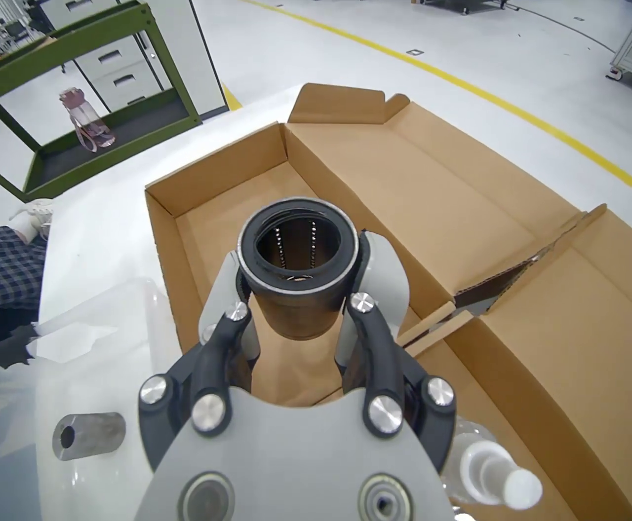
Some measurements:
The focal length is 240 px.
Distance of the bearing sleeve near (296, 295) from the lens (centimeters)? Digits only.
9.4

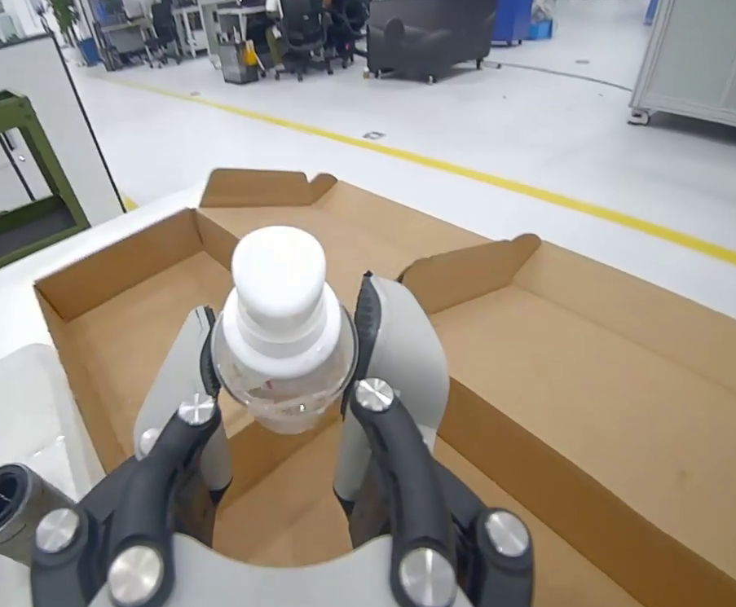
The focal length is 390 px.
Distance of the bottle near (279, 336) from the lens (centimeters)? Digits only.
8.3

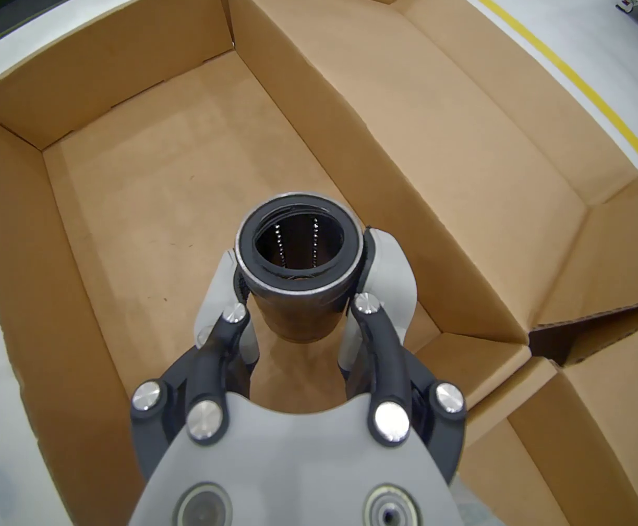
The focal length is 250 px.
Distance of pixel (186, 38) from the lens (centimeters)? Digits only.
18.8

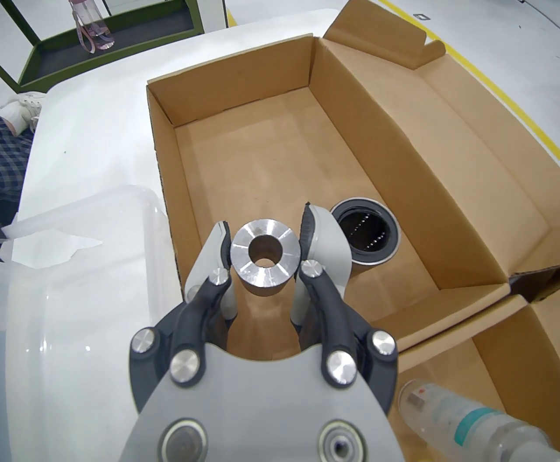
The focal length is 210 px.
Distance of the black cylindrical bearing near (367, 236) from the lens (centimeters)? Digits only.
16.6

